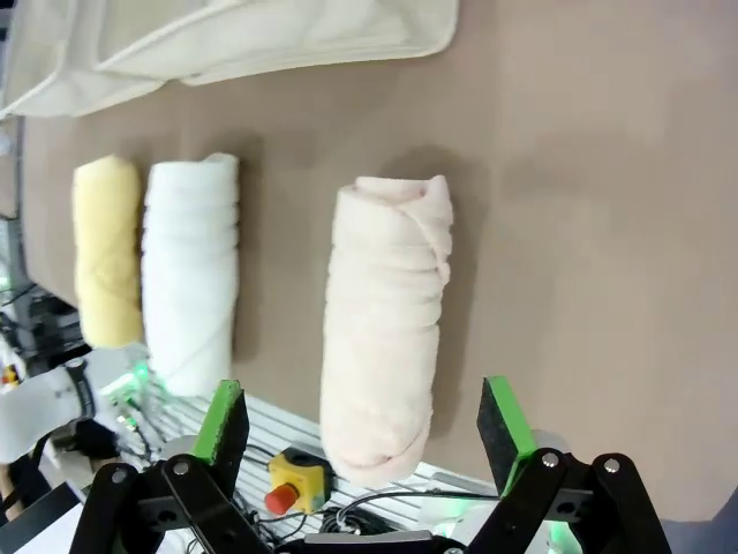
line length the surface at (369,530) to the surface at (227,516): 0.586 m.
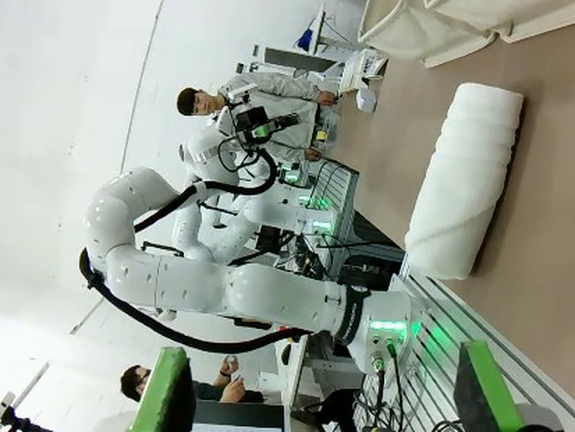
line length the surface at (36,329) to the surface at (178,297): 4.145 m.
